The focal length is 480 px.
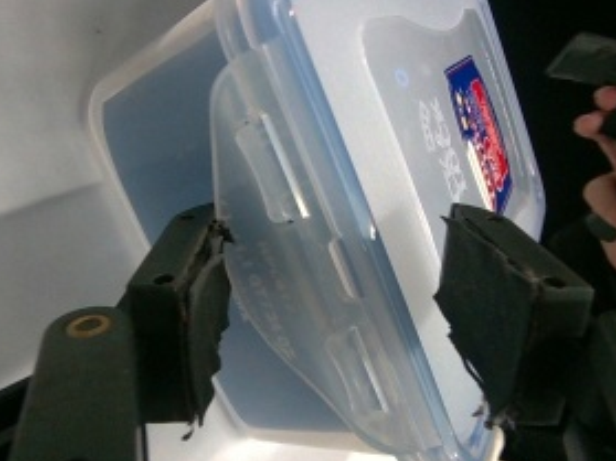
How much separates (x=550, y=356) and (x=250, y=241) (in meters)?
0.050

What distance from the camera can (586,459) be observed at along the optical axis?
6.7cm

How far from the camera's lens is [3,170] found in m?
0.102

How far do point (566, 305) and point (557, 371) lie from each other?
11 mm

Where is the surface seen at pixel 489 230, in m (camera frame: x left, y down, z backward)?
(-0.032, 0.000, -0.086)

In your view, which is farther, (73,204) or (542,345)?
(73,204)

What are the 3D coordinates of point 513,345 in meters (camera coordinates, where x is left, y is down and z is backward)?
(-0.031, 0.017, -0.074)

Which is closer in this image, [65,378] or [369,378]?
[65,378]

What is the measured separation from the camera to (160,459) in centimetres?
11.7

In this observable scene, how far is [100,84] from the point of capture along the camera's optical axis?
12.2 centimetres

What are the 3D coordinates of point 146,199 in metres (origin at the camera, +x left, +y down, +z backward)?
(0.041, -0.008, -0.119)

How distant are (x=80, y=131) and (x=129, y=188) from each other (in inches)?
0.74

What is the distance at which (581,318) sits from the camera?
0.227 feet

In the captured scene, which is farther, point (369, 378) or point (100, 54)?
point (100, 54)

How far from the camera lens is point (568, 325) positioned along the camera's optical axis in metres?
0.070

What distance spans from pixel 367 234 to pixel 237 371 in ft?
0.197

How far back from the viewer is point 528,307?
70 millimetres

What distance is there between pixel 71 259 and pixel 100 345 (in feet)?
0.191

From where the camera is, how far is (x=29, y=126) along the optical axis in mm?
109

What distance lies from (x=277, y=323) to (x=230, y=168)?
30 millimetres

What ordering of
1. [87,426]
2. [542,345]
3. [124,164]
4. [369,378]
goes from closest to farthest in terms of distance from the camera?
[87,426]
[542,345]
[369,378]
[124,164]

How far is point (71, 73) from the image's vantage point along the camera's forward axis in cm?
12.1

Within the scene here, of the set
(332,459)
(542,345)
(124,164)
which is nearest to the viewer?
(542,345)
